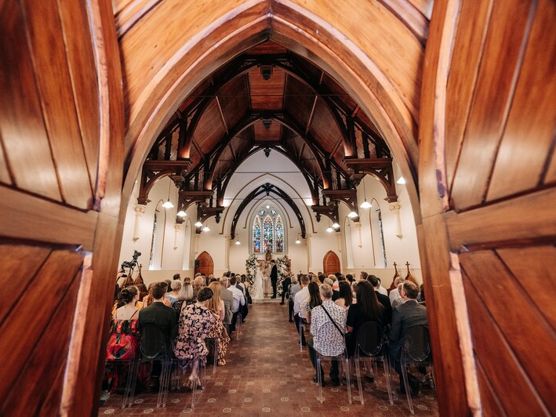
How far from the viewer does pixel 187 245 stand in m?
11.8

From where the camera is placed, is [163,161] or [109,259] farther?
[163,161]

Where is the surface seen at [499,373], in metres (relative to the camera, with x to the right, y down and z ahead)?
(0.61, 0.46, 0.72)

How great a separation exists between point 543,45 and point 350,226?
1080 centimetres

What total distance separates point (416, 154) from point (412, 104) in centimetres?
24

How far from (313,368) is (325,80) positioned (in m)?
6.66

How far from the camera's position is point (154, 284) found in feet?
9.54

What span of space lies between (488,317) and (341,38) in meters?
1.32

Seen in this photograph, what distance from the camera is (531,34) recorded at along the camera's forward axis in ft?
2.03

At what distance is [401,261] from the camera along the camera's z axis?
660 centimetres

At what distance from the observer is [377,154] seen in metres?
6.69

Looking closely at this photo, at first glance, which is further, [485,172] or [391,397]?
[391,397]

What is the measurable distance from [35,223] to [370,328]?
2.94 meters

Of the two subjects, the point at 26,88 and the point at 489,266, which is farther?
the point at 489,266

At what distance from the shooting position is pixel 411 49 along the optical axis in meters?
1.16

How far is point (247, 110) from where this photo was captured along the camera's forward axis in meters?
10.0

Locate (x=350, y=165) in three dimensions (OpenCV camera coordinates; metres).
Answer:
(1.70, -1.00, 5.99)

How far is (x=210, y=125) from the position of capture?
856cm

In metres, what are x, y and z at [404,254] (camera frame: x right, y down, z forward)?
(3.17, 1.16, 6.48)

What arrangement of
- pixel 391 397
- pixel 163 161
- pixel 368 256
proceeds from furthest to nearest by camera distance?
pixel 368 256, pixel 163 161, pixel 391 397

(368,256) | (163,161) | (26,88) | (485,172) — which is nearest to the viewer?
(26,88)

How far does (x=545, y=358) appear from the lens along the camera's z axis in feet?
1.96

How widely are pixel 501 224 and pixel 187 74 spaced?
1.47m
